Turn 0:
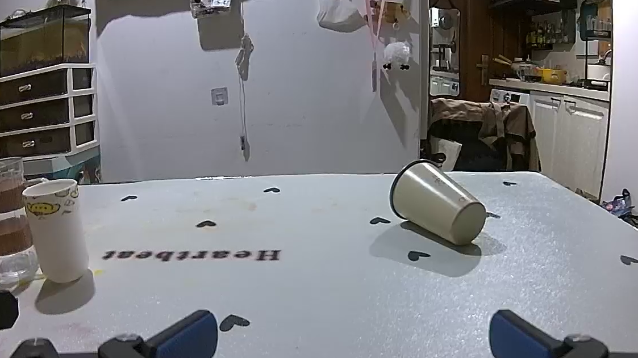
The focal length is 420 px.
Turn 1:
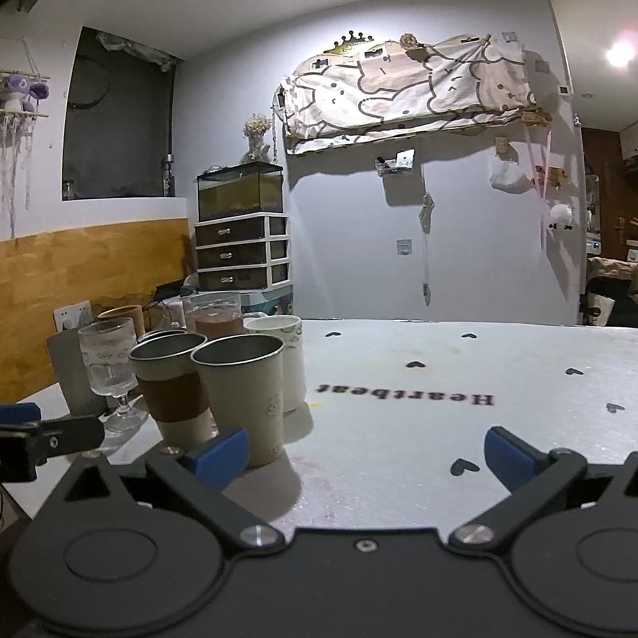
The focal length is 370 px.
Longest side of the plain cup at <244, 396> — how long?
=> Roughly 0.123 m.
